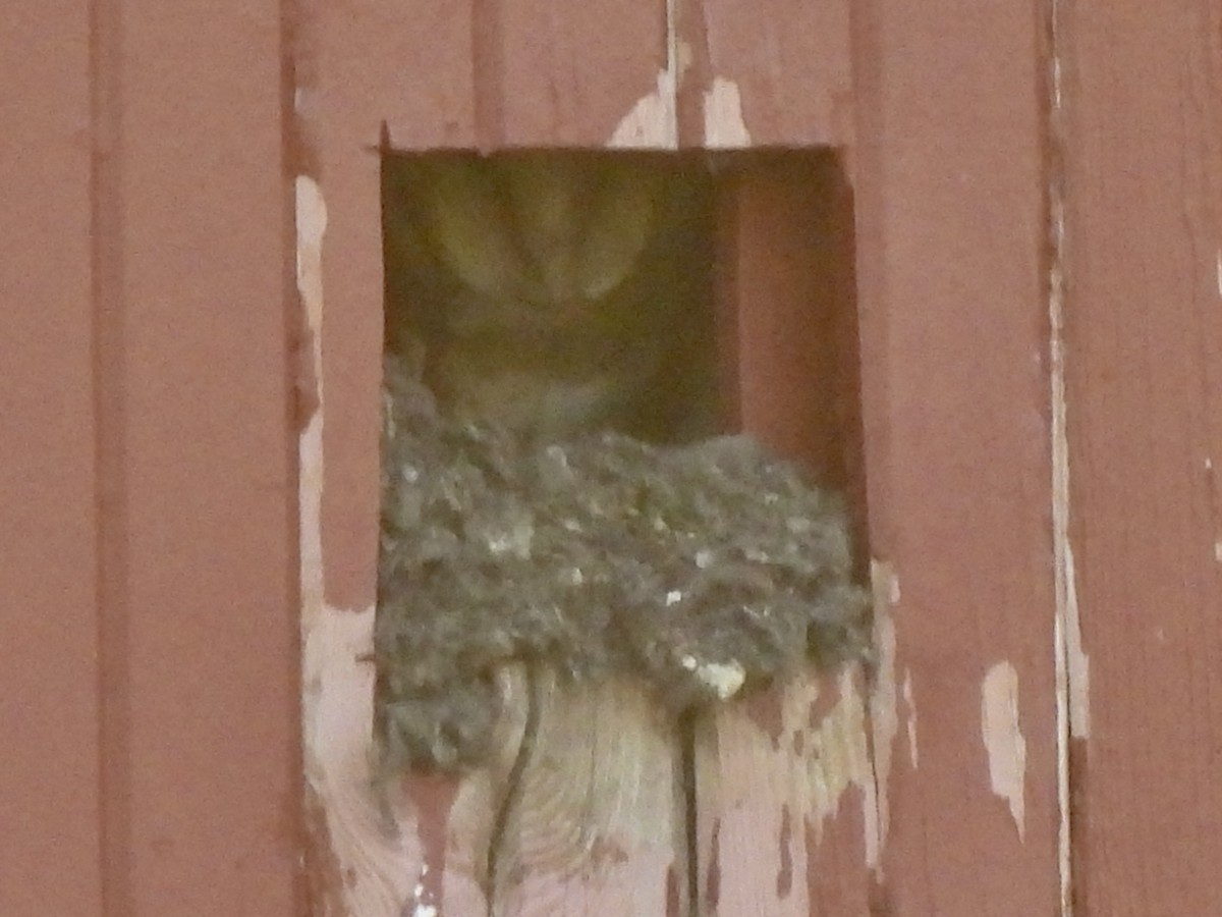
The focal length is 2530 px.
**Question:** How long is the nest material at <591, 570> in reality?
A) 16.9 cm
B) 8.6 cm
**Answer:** A) 16.9 cm

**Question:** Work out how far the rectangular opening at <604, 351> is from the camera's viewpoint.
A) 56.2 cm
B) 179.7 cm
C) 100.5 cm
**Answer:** C) 100.5 cm

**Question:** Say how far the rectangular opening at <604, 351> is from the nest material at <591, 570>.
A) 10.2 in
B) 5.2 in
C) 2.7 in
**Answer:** B) 5.2 in

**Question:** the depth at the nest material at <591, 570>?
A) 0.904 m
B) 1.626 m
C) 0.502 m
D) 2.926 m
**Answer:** A) 0.904 m

